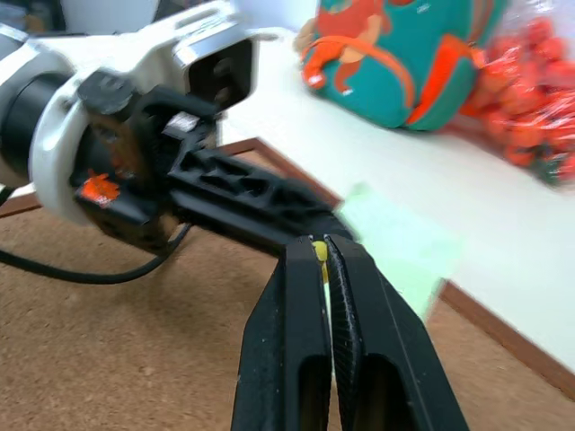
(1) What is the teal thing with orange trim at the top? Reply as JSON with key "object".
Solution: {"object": "bag"}
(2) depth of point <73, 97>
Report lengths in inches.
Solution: 4.8 inches.
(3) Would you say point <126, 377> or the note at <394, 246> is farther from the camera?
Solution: Point <126, 377>.
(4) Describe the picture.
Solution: A black gripper is over a brown board with a white and black robot arm, a pale green piece of paper, a teal and orange bag and a clear bag of red items nearby.
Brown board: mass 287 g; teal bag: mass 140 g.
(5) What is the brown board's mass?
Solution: 287 g
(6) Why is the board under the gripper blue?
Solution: It isn't blue; it's brown.
